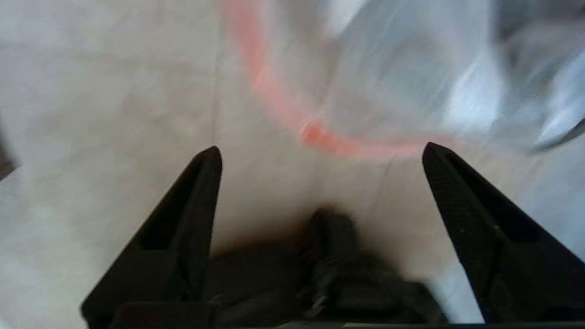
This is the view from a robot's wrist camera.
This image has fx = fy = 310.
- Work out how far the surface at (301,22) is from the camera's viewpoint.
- I'd say 41.9 centimetres.
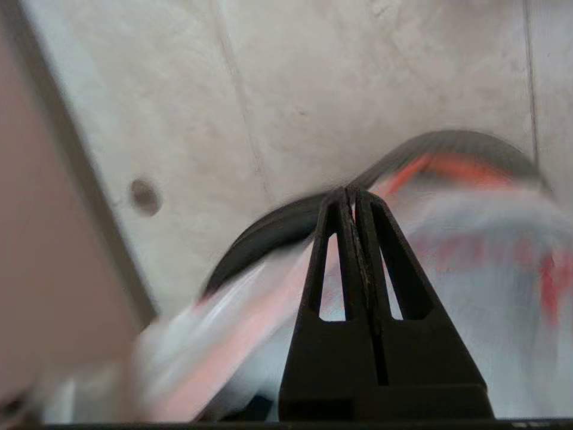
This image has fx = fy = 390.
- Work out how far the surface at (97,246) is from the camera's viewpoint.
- I'd say 64.5 centimetres.
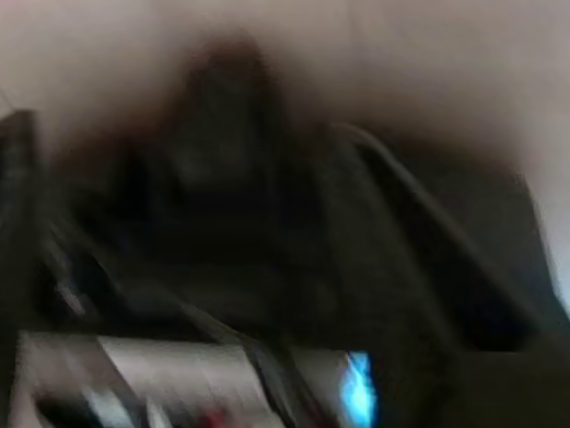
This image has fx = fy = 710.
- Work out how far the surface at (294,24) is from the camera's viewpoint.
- I'd say 49.6 centimetres.
